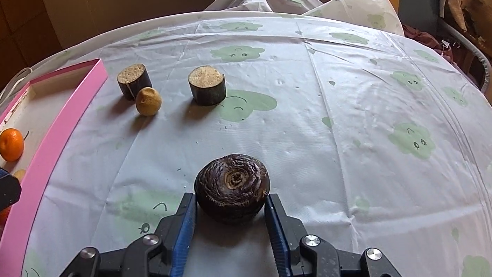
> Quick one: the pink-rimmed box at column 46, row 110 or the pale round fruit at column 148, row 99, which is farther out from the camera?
the pink-rimmed box
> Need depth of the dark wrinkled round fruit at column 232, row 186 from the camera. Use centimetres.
11.4 cm
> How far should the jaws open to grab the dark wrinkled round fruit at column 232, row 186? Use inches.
1.7 in
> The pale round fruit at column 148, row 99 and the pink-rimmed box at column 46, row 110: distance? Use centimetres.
19.8 cm
